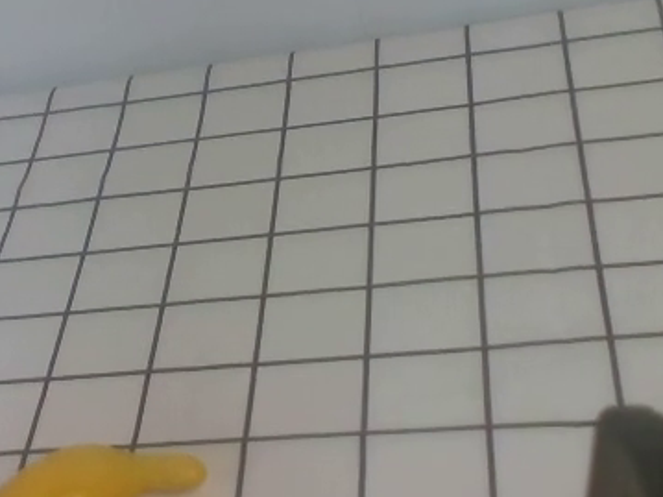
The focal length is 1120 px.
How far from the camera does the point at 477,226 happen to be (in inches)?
21.13

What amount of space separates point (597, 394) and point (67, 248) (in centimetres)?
28.4

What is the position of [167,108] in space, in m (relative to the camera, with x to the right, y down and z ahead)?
(-0.097, -0.083, 0.661)

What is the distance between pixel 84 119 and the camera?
26.41 inches

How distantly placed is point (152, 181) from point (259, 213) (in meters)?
0.075

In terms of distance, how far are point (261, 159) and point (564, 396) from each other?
228 millimetres

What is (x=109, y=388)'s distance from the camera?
504 millimetres

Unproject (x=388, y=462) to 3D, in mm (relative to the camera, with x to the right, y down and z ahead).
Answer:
(23, 85, 444)

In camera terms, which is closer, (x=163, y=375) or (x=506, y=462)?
(x=506, y=462)

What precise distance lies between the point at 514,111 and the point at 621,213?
9.6cm

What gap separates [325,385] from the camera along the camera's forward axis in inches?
18.91

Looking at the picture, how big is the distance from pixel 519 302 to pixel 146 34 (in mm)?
300

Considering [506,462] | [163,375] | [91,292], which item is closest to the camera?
[506,462]

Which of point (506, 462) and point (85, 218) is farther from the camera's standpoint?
point (85, 218)

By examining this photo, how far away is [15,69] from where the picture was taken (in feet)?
2.262

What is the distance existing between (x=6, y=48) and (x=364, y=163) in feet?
0.815

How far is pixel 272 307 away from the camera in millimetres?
521

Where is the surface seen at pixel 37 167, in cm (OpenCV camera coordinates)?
(-17.0, -4.7, 64.3)

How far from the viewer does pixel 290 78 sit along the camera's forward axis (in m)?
0.660

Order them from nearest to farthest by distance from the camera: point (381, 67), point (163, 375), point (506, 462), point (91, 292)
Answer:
1. point (506, 462)
2. point (163, 375)
3. point (91, 292)
4. point (381, 67)

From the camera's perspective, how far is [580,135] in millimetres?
569

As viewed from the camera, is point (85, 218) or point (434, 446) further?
point (85, 218)

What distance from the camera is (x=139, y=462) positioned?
437mm
